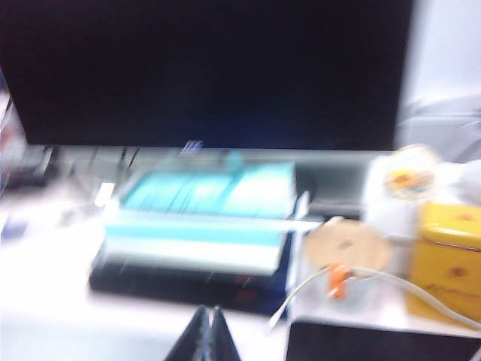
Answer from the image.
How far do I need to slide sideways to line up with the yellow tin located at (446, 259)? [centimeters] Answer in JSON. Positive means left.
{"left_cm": -22.4}

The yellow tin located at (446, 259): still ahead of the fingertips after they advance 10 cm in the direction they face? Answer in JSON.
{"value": true}

